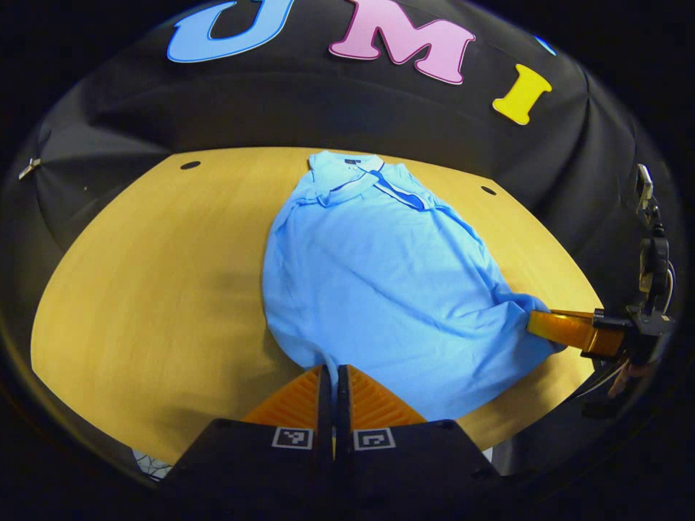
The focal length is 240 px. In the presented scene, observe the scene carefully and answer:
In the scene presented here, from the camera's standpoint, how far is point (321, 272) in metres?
0.254

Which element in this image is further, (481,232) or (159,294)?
(481,232)

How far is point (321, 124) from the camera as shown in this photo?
1.649 ft

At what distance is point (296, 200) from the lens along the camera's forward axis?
33.6 centimetres

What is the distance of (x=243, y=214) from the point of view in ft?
1.034

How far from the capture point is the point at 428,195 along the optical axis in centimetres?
41.9

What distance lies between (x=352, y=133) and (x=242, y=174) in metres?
0.317

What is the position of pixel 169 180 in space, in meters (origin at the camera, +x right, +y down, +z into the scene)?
(-0.394, -0.206, 0.377)

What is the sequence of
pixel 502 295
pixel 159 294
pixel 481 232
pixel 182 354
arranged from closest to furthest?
pixel 182 354 → pixel 159 294 → pixel 502 295 → pixel 481 232

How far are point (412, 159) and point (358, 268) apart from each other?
1.808 feet

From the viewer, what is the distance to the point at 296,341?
16.9cm

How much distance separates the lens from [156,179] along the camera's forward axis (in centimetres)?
37.9

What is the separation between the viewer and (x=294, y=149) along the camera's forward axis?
21.86 inches

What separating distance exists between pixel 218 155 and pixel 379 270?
0.544m

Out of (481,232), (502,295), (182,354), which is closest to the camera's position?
(182,354)

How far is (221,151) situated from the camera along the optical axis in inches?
20.12

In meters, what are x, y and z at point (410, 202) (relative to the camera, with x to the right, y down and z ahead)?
(0.113, -0.117, 0.396)

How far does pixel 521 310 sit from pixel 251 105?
685 mm

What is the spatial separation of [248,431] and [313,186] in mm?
388

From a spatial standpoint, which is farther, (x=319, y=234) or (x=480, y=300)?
(x=319, y=234)

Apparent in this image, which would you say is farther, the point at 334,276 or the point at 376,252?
the point at 376,252

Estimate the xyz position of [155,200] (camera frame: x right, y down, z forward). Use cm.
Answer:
(-36.5, -13.4, 31.8)

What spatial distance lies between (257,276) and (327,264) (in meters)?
0.079
